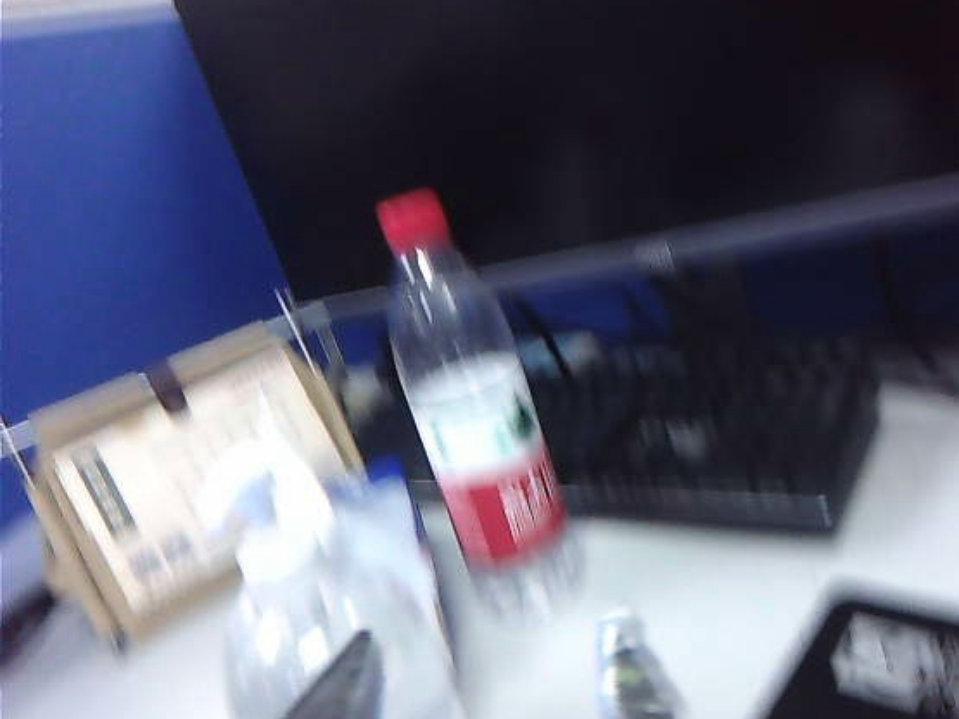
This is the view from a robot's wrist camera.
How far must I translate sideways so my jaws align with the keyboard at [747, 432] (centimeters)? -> right by 11.1 cm
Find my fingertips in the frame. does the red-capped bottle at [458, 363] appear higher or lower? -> higher
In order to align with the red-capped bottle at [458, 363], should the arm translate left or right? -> left
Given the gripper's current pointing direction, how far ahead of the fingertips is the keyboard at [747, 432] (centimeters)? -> 30.3 cm
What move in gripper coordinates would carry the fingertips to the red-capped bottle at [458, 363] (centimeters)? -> left by 4.9 cm, then down by 13.6 cm, then forward by 26.3 cm
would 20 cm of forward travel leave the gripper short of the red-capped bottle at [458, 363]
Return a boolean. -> true
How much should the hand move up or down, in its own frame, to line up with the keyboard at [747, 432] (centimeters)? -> down by 20.8 cm
